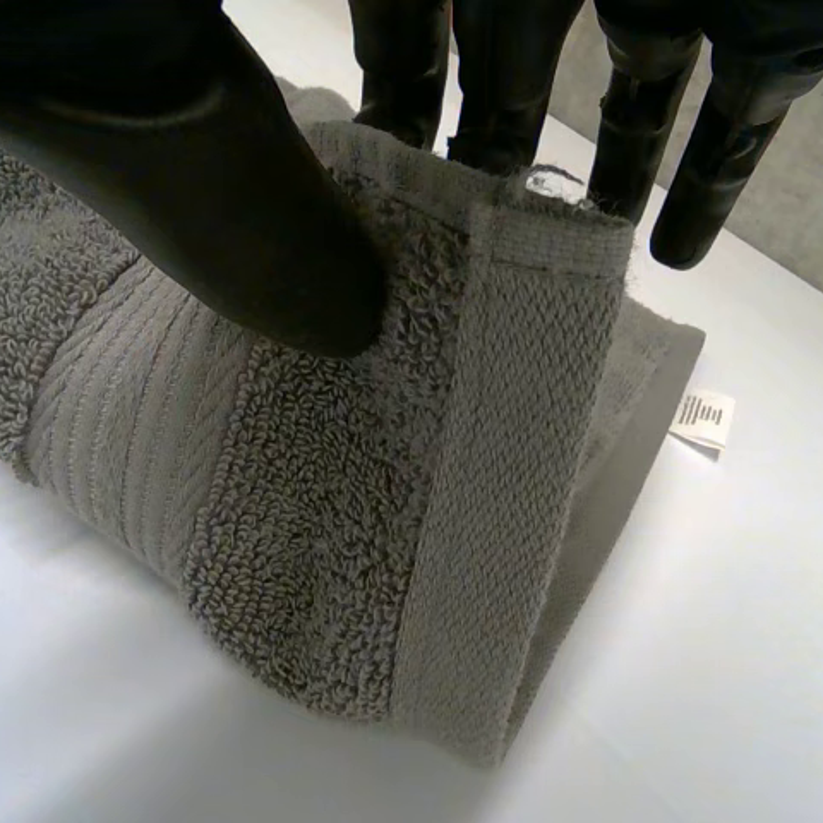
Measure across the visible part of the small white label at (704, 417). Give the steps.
True size ≈ 2.7 cm
Edge pixels: (677, 407), (730, 428)
Apparent size = √((730 − 677)² + (428 − 407)²) = 57 px
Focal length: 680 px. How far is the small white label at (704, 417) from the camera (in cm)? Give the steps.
Distance = focal length × true size / apparent size = 680 × 2.7 / 57 = 32.2 cm
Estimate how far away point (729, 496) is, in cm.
27.1
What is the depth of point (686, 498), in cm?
26.0
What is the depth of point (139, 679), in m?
0.144
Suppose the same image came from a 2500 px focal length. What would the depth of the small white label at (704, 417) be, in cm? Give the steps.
Distance = focal length × true size / apparent size = 2500 × 2.7 / 57 = 118.4 cm
